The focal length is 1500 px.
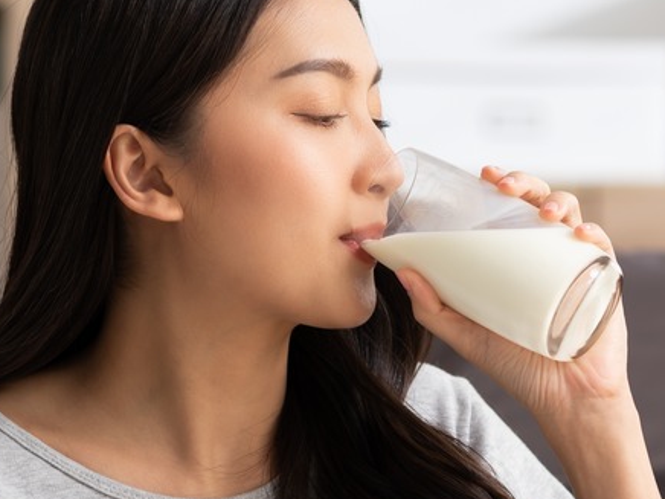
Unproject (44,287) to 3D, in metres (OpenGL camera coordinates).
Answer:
(-0.24, -0.03, -1.27)

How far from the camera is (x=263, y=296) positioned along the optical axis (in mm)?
1199

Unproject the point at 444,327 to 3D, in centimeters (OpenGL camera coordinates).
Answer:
(9, -6, -123)

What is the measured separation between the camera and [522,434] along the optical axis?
1658 mm

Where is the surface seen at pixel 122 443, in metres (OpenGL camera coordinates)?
(-0.18, -0.17, -1.28)

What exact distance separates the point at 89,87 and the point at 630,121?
188 cm

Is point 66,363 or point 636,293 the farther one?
point 636,293

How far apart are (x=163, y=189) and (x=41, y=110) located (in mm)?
125

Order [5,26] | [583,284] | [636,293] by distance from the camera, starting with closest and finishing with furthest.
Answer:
[583,284] < [636,293] < [5,26]

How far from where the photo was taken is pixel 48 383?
1.31 meters

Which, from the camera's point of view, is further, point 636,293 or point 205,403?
point 636,293

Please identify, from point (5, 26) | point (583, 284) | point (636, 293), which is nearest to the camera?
point (583, 284)

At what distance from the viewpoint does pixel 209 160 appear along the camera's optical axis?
3.91ft

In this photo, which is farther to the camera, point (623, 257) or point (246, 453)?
point (623, 257)

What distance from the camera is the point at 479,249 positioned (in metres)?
1.14

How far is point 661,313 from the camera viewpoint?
1738mm

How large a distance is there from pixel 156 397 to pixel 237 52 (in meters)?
0.31

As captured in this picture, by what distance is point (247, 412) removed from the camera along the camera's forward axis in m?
1.32

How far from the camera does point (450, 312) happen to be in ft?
4.03

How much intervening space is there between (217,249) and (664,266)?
0.75m

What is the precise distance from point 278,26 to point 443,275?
0.78ft

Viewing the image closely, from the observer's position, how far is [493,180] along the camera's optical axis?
3.89 feet

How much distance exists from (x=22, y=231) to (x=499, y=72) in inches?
68.6
